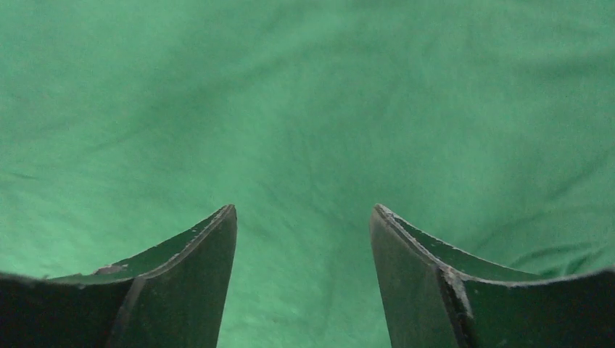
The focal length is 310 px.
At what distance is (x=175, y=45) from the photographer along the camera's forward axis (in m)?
0.272

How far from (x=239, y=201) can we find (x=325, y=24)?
16.0 centimetres

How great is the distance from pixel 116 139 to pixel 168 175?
61 millimetres

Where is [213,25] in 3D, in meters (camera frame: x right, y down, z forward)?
(-0.080, -0.130, 0.269)

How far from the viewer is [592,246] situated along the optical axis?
0.215 metres

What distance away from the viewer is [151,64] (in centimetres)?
27.4

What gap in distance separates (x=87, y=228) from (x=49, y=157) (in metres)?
0.075

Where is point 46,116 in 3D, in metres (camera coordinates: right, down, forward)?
(-0.239, -0.054, 0.285)

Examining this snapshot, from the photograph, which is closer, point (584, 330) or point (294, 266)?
point (584, 330)

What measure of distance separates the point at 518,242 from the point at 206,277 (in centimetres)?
21.8

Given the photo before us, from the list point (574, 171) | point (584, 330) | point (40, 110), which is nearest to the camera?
point (584, 330)

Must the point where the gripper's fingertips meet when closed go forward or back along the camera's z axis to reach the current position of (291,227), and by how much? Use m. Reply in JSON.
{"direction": "forward", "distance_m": 0.093}

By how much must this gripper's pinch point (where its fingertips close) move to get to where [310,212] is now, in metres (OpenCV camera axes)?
(0.005, 0.012, 0.092)

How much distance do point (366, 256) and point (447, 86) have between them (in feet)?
0.465

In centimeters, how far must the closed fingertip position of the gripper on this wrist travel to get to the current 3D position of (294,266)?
10.5

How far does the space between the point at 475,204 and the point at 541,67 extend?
0.113 meters

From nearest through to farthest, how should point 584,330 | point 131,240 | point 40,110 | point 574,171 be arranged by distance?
point 584,330 < point 574,171 < point 131,240 < point 40,110

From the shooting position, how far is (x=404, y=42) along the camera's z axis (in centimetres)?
24.4

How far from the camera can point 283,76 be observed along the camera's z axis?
0.255m

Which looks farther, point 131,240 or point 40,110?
point 40,110

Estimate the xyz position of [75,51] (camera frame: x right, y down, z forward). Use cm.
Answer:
(-21.2, -11.3, 28.5)

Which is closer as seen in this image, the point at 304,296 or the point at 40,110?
the point at 304,296

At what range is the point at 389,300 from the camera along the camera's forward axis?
0.115 m

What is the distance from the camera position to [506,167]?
0.224 metres

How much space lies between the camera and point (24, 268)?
27.6 cm

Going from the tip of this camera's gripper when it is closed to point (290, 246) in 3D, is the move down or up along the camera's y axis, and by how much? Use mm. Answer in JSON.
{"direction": "down", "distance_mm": 38}

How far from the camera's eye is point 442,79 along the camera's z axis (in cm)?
23.7
